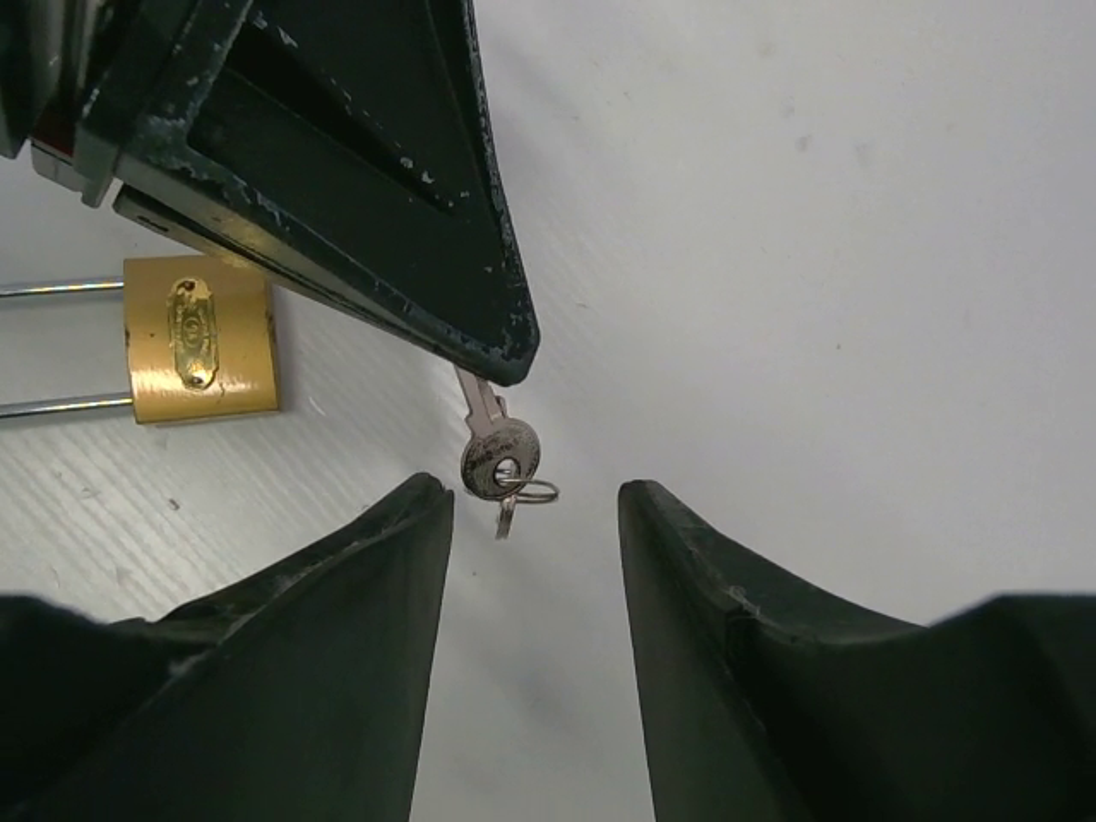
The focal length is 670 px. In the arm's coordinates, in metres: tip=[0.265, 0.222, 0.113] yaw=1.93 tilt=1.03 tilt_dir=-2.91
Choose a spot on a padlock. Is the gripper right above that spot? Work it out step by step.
Padlock: pixel (199, 317)
Spot straight below the gripper: (532, 490)
Error right in the picture ≈ -0.096 m
Error up in the picture ≈ 0.057 m
Picture right, in the arm's axes = (cos(yaw), sin(yaw)) = (cos(1.93), sin(1.93)) = (-0.352, 0.936)
Picture up, in the arm's axes = (-sin(yaw), cos(yaw)) = (-0.936, -0.352)
Move = error right × picture right + error up × picture up = -0.096 × (-0.352, 0.936) + 0.057 × (-0.936, -0.352) = (-0.020, -0.110) m
New position = tip + move = (0.265, 0.222) + (-0.020, -0.110) = (0.245, 0.112) m
Distance to move = √((-0.020)² + (-0.110)²) = 0.112 m
Lined up (within 0.02 m)? 0.112 ≥ 0.02, so no
